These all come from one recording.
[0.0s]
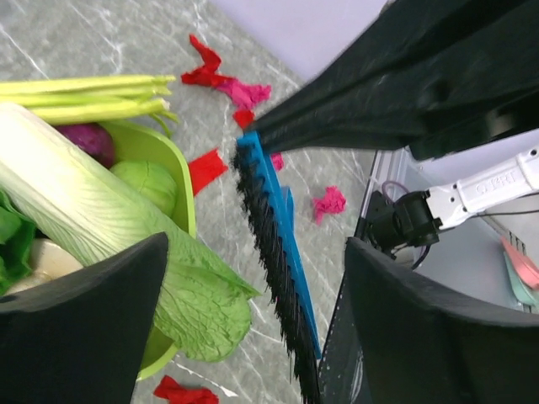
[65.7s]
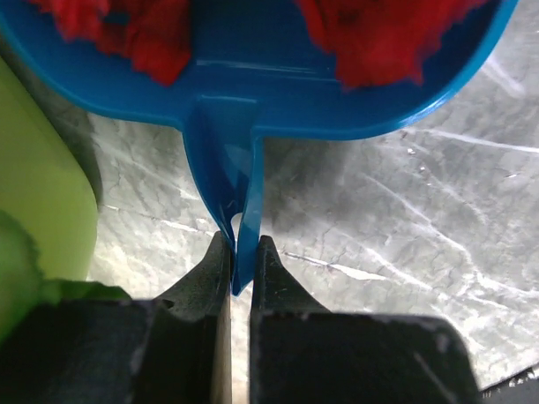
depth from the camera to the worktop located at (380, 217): 5.4 in
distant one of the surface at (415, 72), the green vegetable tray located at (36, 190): The green vegetable tray located at (36, 190)
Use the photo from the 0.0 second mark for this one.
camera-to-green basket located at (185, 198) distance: 15.2 in
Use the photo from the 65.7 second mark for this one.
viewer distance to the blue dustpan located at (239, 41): 3.9 in
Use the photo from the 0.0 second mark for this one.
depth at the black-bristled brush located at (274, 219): 5.3 in
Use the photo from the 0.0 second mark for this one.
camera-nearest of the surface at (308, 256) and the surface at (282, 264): The surface at (282, 264)
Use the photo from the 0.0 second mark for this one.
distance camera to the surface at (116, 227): 10.6 in
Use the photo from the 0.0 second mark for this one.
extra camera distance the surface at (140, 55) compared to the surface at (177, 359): 5.6 in
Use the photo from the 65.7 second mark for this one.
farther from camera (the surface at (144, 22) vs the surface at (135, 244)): The surface at (135, 244)
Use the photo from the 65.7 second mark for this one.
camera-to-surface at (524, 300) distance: 6.2 in
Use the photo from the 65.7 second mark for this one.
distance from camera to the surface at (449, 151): 4.4 in
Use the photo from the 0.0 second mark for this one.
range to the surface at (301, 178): 23.8 in
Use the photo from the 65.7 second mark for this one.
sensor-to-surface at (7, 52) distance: 4.6 in
